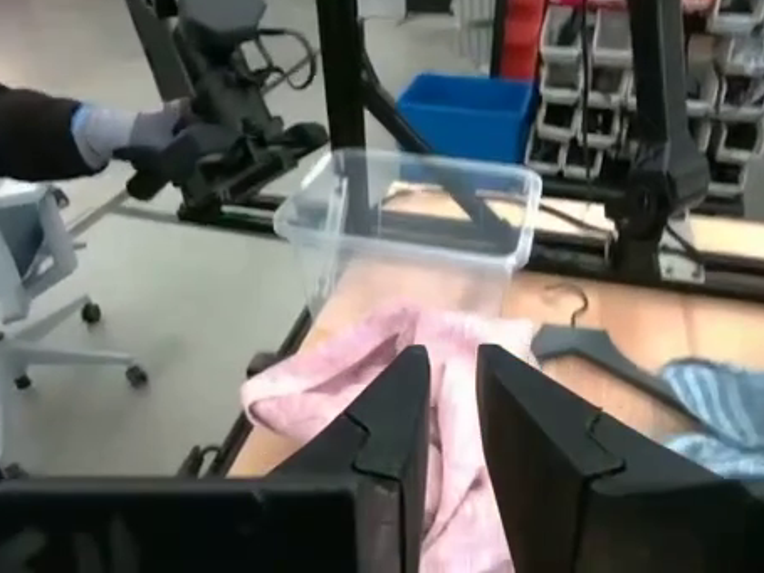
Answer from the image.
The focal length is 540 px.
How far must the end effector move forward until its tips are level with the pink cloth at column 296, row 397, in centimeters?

28.3

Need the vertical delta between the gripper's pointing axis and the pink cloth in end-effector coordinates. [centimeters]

down: 19.5

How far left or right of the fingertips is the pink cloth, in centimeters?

left: 9.3

